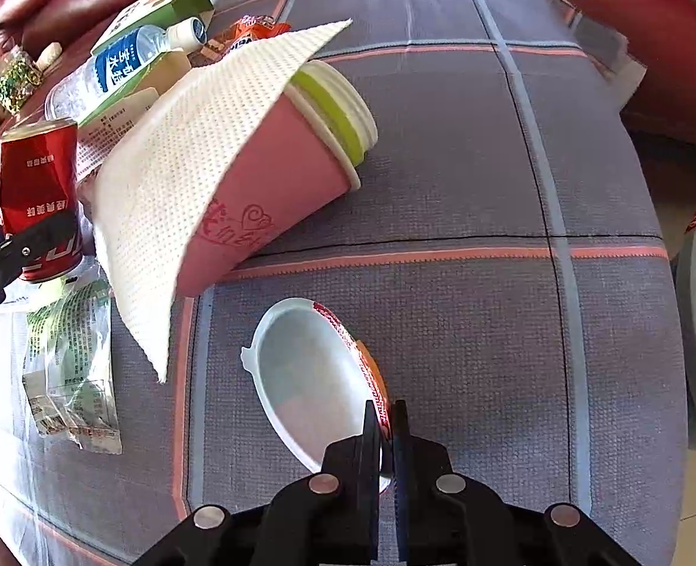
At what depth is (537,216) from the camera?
0.145m

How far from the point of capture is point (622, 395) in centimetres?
11.1

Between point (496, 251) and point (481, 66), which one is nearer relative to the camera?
point (496, 251)

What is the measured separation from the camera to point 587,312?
0.126 meters

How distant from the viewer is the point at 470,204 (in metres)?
0.154

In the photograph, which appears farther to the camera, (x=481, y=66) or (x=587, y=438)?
(x=481, y=66)

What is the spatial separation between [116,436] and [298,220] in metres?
0.147

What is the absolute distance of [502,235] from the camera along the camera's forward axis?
146mm

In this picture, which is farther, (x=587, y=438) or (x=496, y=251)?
(x=496, y=251)

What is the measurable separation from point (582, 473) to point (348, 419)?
0.309ft

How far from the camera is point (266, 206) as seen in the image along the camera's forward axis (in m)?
0.126

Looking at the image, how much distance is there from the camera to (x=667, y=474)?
93mm

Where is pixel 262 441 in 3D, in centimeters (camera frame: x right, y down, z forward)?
(-3.6, 6.4, 13.8)

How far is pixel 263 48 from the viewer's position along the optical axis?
11.6 cm

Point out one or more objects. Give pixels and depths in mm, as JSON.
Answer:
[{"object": "shallow white cup", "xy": [312, 384], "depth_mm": 128}]

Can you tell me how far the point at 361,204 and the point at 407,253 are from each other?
0.033m

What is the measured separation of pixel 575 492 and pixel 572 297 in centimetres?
7.9

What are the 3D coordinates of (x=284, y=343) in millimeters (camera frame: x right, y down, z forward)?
(-23, 21, 130)
